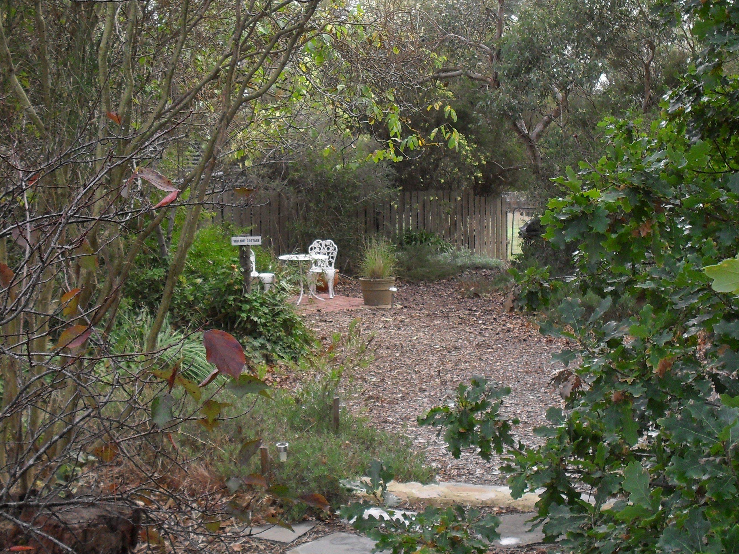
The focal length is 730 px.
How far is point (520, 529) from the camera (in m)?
3.771
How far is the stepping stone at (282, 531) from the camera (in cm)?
379.9
